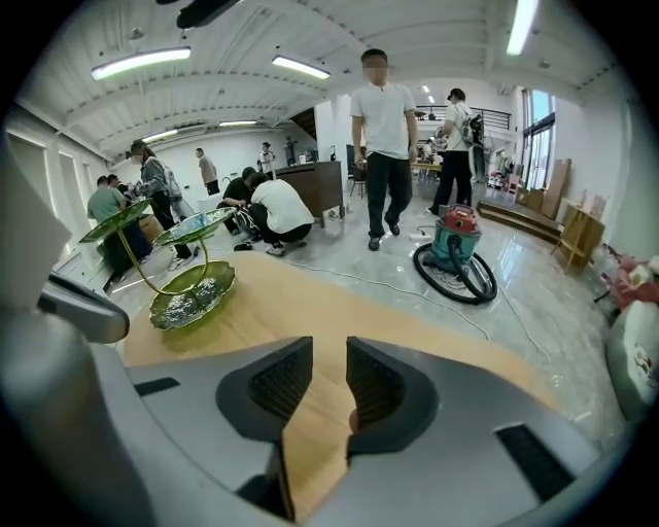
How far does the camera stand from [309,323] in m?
0.262

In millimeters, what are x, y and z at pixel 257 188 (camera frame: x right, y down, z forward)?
(-586, -601, 1158)

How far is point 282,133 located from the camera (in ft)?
15.768

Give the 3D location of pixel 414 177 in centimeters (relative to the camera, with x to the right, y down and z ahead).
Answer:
(188.1, -184.4, 293.0)

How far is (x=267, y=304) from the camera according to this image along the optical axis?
1.009 ft

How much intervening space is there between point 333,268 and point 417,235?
0.983 meters

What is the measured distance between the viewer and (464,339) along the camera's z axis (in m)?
0.190

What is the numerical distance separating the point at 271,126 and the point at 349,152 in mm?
3284

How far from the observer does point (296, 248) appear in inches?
58.92

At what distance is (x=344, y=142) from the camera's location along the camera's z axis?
11.766 feet

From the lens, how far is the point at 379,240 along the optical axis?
4.454 feet

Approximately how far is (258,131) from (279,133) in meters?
0.807

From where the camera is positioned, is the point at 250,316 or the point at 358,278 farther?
the point at 358,278

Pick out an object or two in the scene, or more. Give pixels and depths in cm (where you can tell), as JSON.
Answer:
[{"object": "dark counter", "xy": [315, 185], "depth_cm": 160.3}, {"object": "grey marble floor", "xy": [534, 308]}, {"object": "ribbed white ceiling", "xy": [339, 40]}, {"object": "teal vacuum cleaner", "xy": [457, 253]}]

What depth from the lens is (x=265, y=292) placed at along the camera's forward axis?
0.336 metres

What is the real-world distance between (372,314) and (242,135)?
6.455 m

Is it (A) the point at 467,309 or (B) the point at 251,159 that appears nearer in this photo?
(A) the point at 467,309

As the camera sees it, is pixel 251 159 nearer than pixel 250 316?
No
